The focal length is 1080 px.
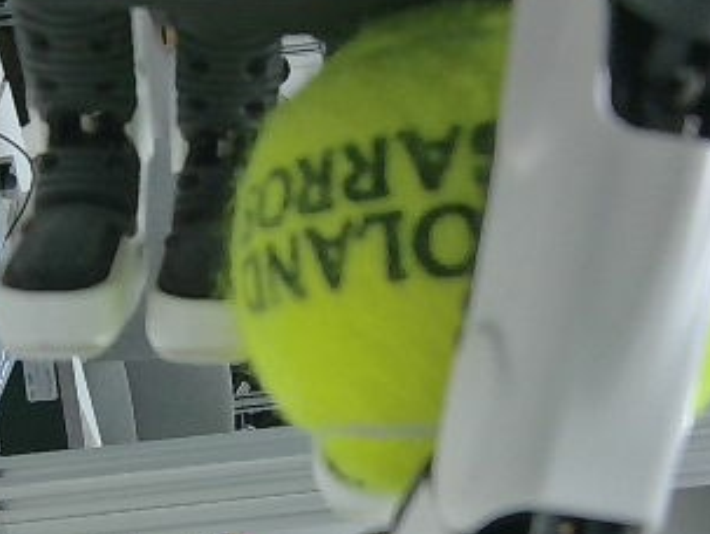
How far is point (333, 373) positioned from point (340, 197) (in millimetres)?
17

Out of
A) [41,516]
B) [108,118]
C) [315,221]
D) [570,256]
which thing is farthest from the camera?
[41,516]

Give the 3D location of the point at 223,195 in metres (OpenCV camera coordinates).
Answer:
(-0.020, -0.011, 0.165)

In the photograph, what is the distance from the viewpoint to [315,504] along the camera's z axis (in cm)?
66.7

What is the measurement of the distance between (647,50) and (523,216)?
0.55 inches

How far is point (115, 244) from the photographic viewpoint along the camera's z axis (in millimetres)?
162

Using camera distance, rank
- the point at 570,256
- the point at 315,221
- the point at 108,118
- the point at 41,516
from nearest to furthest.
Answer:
the point at 570,256 < the point at 315,221 < the point at 108,118 < the point at 41,516

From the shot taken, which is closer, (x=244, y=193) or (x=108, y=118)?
(x=244, y=193)

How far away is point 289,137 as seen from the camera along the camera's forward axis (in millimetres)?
105

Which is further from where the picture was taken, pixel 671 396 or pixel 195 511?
pixel 195 511

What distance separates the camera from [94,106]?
0.154 m

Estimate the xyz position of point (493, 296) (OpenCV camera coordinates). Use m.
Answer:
(0.010, 0.002, 0.083)

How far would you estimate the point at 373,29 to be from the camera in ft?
0.339

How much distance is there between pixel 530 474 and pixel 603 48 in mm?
31

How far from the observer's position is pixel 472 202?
0.317 feet

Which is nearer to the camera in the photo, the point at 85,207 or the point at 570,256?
the point at 570,256

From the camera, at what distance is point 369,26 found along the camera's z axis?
0.340 ft

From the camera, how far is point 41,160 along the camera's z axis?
0.160 meters

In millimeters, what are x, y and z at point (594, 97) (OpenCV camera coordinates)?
(16, -11, 76)

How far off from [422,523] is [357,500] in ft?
0.088

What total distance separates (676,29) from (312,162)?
0.038 meters

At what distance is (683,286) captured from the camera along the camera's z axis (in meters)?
0.079

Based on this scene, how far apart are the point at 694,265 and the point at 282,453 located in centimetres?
59.9
